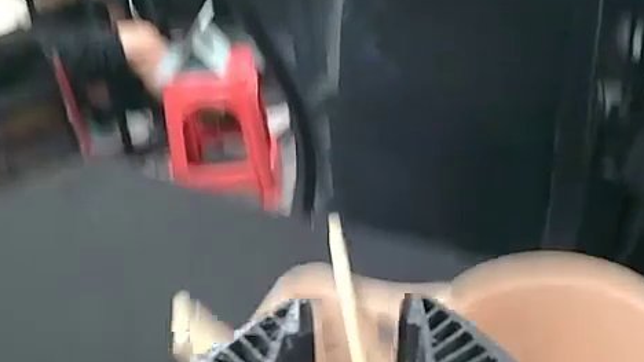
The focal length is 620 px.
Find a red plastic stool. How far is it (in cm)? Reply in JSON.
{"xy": [230, 94], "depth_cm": 162.5}
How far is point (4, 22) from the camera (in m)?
1.641
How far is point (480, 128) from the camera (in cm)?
59.8
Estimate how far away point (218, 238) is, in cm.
51.4
